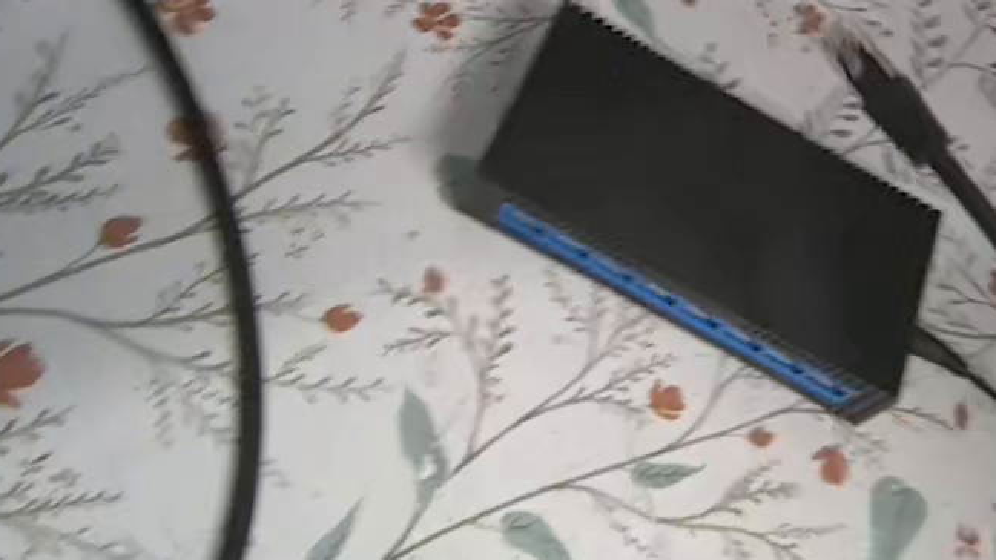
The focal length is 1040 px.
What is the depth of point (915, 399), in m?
0.34
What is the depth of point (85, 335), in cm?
26.7
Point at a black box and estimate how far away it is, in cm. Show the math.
Location: (640, 175)
Edge pixels: (512, 103), (913, 323)
Size in the image = sqrt((913 - 512)^2 + (323 - 103)^2) = 457 px
Actual size ≈ 13.7 cm
Distance = focal length * actual size / size in the image = 1040 * 13.7 / 457 = 31.2 cm
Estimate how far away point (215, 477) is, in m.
0.26
